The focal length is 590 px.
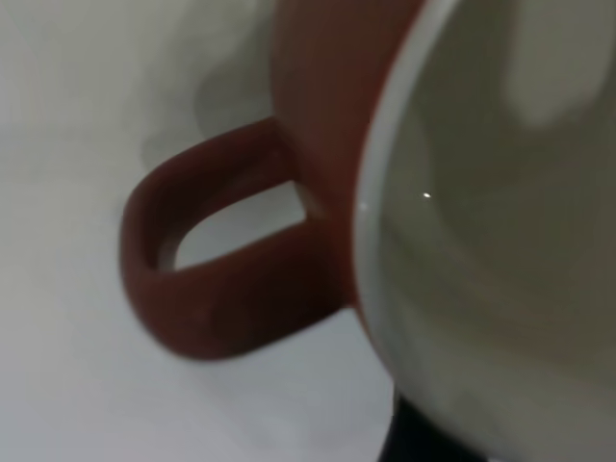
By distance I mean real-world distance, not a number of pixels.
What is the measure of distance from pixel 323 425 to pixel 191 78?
4.89 inches

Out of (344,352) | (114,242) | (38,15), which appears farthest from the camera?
(344,352)

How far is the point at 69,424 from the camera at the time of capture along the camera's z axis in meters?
0.196

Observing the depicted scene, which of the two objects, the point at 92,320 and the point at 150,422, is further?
the point at 150,422

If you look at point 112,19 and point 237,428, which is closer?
point 112,19

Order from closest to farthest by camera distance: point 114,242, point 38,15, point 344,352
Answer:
point 38,15 < point 114,242 < point 344,352

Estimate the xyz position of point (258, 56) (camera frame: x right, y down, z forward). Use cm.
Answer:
(-1.4, -4.5, 14.7)

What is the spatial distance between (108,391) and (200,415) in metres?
0.031

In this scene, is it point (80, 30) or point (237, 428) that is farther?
point (237, 428)

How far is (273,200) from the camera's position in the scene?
6.49 inches

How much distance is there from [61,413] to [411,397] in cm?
14.1

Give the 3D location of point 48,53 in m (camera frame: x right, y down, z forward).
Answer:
(-0.064, -0.044, 0.143)

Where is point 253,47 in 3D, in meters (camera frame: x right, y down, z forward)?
(-0.015, -0.047, 0.146)

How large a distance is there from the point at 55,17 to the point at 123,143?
0.108 ft

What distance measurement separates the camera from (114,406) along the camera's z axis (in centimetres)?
19.4

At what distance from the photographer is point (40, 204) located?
0.525 feet

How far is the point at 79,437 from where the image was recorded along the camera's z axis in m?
0.199

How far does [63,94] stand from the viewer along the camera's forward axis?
0.147m

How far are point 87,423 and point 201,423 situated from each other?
0.037 meters

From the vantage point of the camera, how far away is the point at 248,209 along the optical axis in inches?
6.52

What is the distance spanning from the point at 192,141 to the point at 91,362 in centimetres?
8.0

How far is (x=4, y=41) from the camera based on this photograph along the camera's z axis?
0.462 feet

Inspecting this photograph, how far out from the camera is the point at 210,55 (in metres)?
0.146
